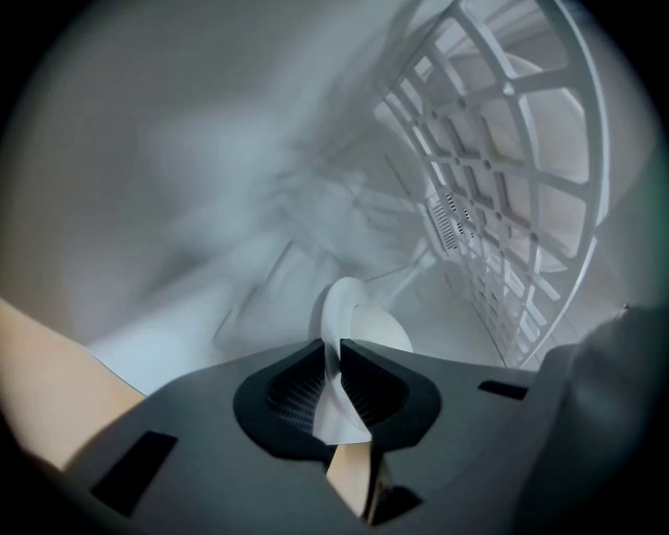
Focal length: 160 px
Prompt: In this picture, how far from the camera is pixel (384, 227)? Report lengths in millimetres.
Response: 195

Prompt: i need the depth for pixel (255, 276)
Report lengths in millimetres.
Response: 113

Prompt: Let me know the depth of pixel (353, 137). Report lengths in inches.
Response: 5.3

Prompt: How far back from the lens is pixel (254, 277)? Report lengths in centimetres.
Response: 11.2

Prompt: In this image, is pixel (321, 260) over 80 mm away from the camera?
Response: yes

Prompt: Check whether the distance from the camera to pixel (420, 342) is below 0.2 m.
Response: no

